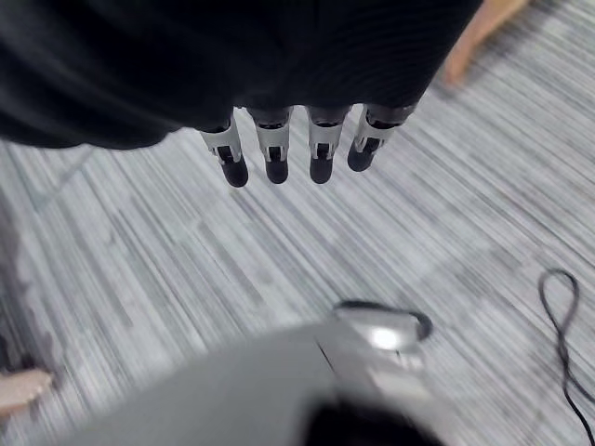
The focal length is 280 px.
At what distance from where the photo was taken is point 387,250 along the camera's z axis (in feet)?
1.810

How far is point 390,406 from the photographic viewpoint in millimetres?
270

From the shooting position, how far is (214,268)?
655 millimetres

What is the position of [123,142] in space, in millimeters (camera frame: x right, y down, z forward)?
(-47, -26, 79)

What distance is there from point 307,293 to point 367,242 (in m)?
0.161

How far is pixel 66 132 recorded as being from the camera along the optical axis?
66 millimetres

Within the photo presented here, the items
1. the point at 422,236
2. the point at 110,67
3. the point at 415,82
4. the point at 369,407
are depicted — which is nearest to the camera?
the point at 110,67

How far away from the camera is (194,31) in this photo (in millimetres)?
42

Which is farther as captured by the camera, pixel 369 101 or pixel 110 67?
pixel 369 101

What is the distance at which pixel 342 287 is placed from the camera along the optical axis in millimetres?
543

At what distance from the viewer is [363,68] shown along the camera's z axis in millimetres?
64

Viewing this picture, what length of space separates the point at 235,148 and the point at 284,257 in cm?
47.9

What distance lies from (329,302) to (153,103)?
0.510 meters

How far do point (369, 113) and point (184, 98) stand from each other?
72 millimetres

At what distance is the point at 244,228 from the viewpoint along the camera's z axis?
66.3 centimetres

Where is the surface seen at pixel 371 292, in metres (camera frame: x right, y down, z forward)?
(0.150, 0.106, 0.515)

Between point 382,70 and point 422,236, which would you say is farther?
point 422,236

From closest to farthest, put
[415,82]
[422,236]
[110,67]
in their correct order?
[110,67], [415,82], [422,236]

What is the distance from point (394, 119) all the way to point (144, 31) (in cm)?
9.1

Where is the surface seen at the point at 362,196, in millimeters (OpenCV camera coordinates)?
(155, -82, 601)

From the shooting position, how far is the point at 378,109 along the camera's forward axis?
96 millimetres

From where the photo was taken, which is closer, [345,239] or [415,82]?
[415,82]

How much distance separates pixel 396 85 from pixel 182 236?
0.697 meters
